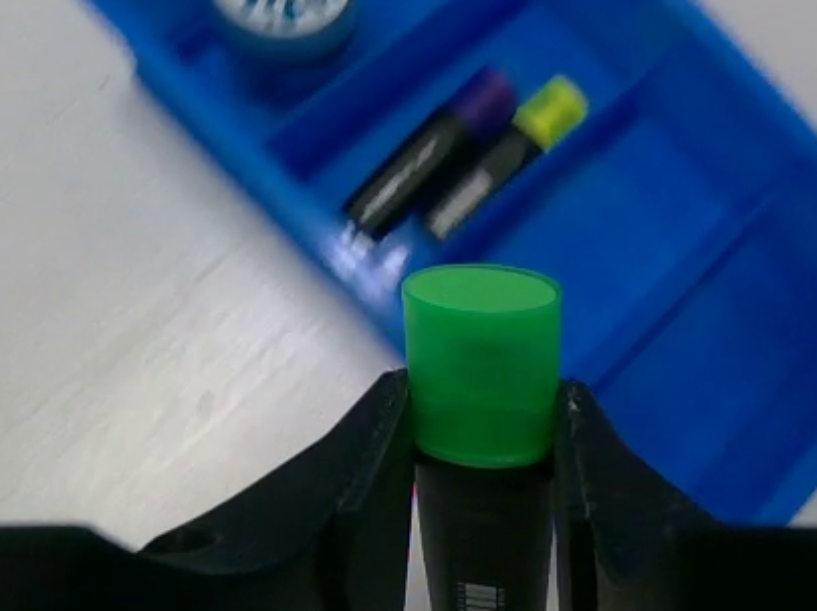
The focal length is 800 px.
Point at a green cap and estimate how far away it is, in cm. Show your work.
Pixel: (481, 361)
Edges: (482, 265), (482, 466)
Apparent size = 466 - 265 = 201 px
True size ~ 3.5 cm
Distance from the camera = focal length * true size / apparent size = 800 * 3.5 / 201 = 13.9 cm
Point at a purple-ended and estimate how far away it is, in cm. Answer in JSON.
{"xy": [430, 156], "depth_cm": 37.5}
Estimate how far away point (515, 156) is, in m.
0.384
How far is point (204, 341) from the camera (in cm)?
35.7
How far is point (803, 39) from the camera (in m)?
0.463
